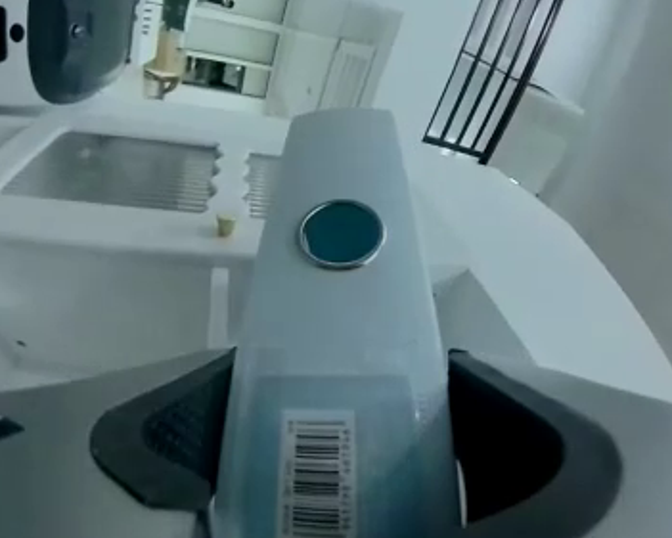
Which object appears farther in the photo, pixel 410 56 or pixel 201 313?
pixel 410 56

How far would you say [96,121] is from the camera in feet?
1.113

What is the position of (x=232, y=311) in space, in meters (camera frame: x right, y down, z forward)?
(-0.084, 0.036, 0.234)

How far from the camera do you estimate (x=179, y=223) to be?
25.7 centimetres

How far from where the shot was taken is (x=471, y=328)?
14.19 inches

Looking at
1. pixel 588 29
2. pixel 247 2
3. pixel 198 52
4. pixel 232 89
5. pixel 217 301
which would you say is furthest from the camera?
pixel 232 89

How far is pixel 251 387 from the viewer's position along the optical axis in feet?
0.280

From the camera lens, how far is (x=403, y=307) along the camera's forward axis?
9.9cm

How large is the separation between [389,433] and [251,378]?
4.3 cm

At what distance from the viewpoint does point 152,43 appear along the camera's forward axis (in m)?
2.452

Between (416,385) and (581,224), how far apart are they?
149.26 inches

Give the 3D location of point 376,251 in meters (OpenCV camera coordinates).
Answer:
(0.015, -0.006, 0.108)

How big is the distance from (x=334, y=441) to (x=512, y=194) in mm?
1704

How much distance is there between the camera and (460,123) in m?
1.928

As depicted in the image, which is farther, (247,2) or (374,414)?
(247,2)

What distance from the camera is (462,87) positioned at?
1.736 meters
